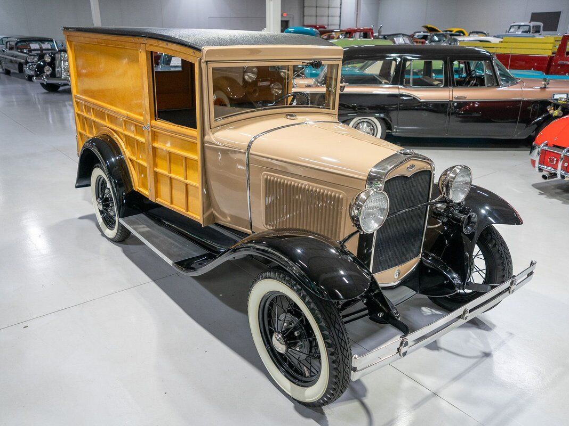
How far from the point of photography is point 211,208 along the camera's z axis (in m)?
3.20

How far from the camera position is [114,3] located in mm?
20627

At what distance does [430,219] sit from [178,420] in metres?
1.98

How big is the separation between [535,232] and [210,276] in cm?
326

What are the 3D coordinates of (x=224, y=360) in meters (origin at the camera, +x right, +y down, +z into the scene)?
(-0.36, 0.89, 2.65)

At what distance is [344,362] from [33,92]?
45.5ft

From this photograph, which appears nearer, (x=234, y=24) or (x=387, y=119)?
(x=387, y=119)

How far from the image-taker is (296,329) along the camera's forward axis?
7.70ft

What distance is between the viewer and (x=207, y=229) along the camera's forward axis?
135 inches

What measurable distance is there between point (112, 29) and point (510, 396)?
3.71m

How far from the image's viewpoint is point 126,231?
3934 mm

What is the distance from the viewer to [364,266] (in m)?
2.19

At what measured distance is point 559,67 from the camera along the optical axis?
10658 mm

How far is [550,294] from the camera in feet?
11.2

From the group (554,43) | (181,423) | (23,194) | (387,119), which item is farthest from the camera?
(554,43)

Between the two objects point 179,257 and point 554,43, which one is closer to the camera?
point 179,257

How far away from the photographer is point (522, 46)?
12969 millimetres

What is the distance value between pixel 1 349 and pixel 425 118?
21.4 ft

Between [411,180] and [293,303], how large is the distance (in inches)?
38.6

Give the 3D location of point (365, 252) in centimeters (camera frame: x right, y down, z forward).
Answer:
(45, 22, 249)

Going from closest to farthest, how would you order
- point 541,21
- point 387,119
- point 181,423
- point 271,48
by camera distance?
1. point 181,423
2. point 271,48
3. point 387,119
4. point 541,21

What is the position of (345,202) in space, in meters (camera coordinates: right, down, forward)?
(0.34, -0.06, 2.45)

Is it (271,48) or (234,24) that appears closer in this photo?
(271,48)
